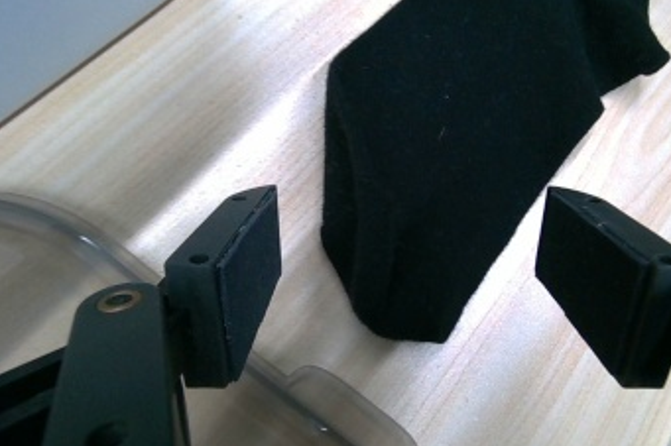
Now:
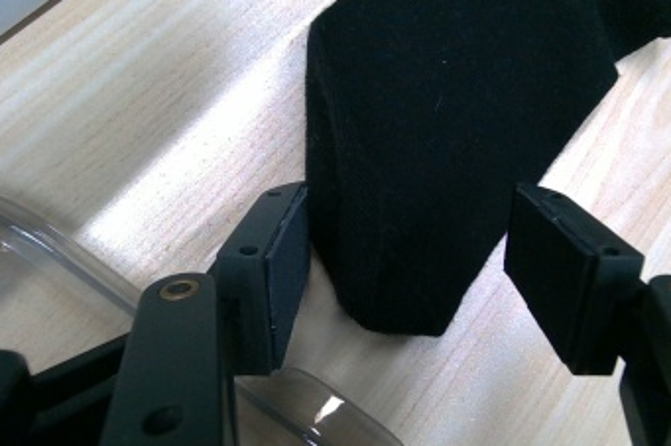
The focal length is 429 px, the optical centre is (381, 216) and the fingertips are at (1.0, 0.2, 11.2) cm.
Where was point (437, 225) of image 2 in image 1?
[443, 241]
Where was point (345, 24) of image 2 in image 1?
[359, 64]
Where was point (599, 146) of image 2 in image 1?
[590, 170]
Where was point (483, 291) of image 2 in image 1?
[483, 302]
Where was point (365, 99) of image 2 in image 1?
[379, 127]
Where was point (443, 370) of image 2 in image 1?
[449, 372]
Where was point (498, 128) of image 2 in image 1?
[498, 154]
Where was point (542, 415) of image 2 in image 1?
[539, 416]
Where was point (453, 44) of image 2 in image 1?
[455, 80]
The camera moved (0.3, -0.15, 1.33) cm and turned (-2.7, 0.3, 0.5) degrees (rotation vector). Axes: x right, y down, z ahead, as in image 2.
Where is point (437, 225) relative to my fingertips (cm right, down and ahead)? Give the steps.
In image 1: (443, 241)
Lens distortion: small
With the camera's turn undone = (443, 241) rotated by (2.7, -0.3, -0.5) degrees = (441, 220)
Parallax in y = 220 - 225 = -5 px, too small to triangulate
Depth by eye ≈ 10.8 cm
Right of the camera = (x - centre x) × depth / focal length = (437 - 381) × 10.8 / 429 = 1.4 cm
Down from the camera = (y - centre y) × depth / focal length = (225 - 216) × 10.8 / 429 = 0.2 cm
From the fingertips = (right, down, depth) - fingertips = (1.4, 0.2, 10.8) - (1.0, 0.2, 11.2) = (0.4, 0.0, -0.4) cm
Between the fingers? yes
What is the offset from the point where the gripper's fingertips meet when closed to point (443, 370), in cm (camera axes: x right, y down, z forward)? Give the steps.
In image 1: (449, 372)
Lens distortion: small
With the camera's turn undone = (449, 372) rotated by (2.7, -0.3, -0.5) degrees = (447, 349)
Parallax in y = 349 - 370 = -21 px
Pixels from centre = 349 - 216 = 133 px
Depth = (focal length × move down - pixels from centre × move ahead) / parallax = (429 × (-0.15) - 133 × 1.33) / (-21) = (-64.35 - 176.89) / (-21) = -241.24 / (-21) = 11.5 cm
Right of the camera = (x - centre x) × depth / focal length = (443 - 381) × 11.5 / 429 = 1.7 cm
Down from the camera = (y - centre y) × depth / focal length = (370 - 216) × 11.5 / 429 = 4.1 cm
From the fingertips = (right, down, depth) - fingertips = (1.7, 4.1, 11.5) - (1.0, 0.2, 11.2) = (0.7, 3.9, 0.3) cm
Between the fingers? no
